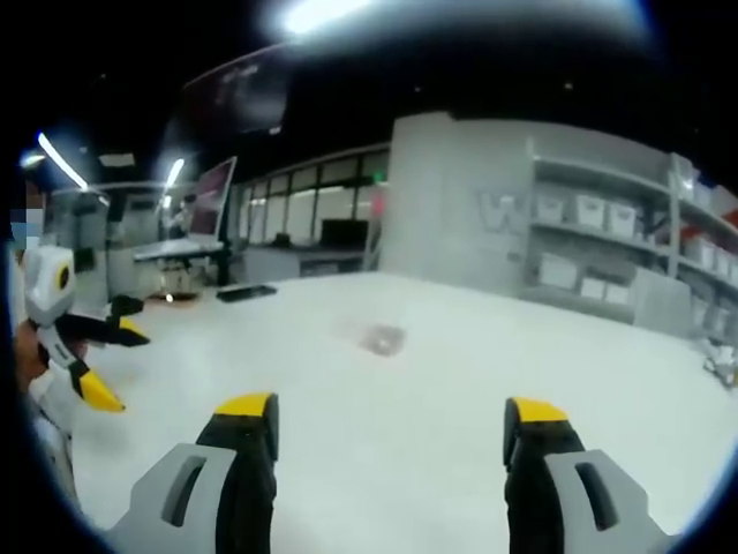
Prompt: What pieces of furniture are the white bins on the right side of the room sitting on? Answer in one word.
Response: Shelves

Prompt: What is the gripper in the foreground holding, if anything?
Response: Nothing, it is open

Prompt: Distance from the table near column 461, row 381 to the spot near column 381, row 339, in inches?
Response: Around 5.6 in

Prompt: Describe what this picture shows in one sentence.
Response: An open gripper with yellow-tipped fingers is over a white tabletop with a small blurry reddish item on it, with another yellow-tipped gripper at the left and shelves of white bins in the background.

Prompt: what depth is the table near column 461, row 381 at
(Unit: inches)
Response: Around 11.8 in

